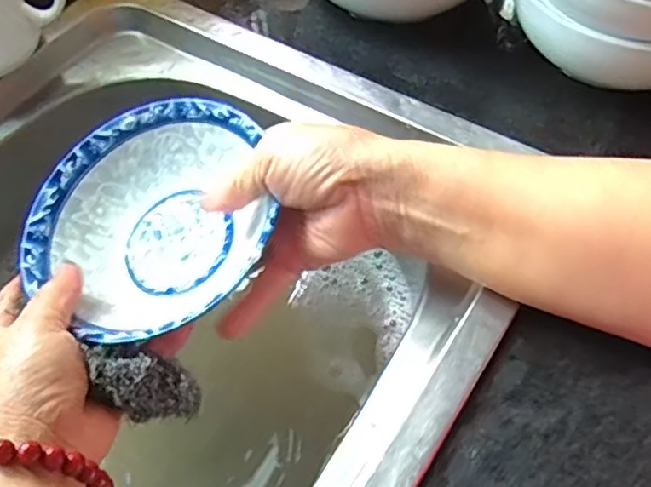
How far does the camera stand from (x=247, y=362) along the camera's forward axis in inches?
15.86

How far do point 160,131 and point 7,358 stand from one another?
16.2 centimetres

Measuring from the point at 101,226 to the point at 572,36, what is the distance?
11.32 inches

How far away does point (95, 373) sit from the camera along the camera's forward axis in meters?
0.293

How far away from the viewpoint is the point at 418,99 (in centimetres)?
37.8

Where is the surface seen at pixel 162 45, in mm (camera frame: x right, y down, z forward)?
(-116, -141, 445)

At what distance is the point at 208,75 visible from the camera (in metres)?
0.427

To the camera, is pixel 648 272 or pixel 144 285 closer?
pixel 648 272

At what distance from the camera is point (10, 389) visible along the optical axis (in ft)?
0.880

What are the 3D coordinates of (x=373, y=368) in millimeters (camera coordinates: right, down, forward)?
(30, 77, 387)

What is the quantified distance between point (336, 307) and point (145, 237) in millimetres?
130

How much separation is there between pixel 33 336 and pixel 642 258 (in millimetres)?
267

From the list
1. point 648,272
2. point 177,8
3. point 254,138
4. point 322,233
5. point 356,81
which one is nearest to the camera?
point 648,272

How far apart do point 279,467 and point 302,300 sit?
0.354 ft

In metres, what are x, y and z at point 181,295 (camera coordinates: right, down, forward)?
(-0.081, 0.029, 0.350)

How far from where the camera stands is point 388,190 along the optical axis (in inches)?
11.51

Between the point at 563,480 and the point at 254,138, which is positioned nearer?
the point at 563,480

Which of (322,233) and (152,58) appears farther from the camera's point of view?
(152,58)

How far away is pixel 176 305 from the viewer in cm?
34.7

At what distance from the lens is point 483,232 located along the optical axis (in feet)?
0.926

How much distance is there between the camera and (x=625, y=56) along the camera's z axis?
32.3cm

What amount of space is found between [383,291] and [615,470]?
187 millimetres

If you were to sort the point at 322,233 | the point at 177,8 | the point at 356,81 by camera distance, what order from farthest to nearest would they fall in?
the point at 177,8 → the point at 356,81 → the point at 322,233
